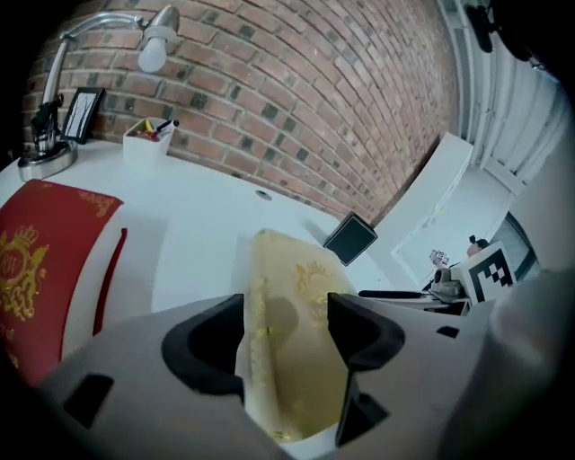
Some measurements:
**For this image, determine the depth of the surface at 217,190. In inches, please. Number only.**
11.4

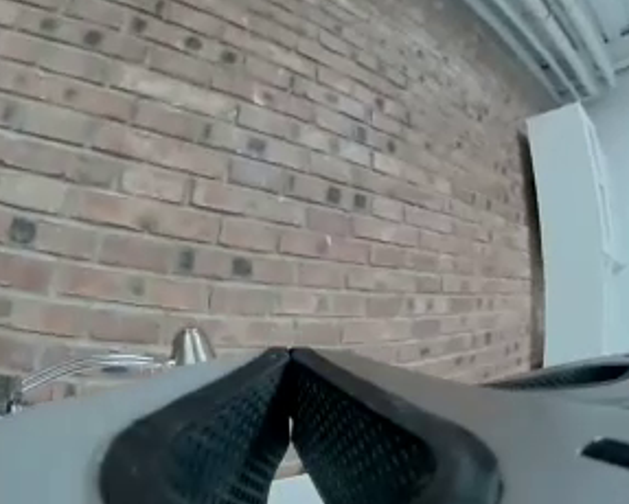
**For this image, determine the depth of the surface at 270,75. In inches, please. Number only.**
24.7

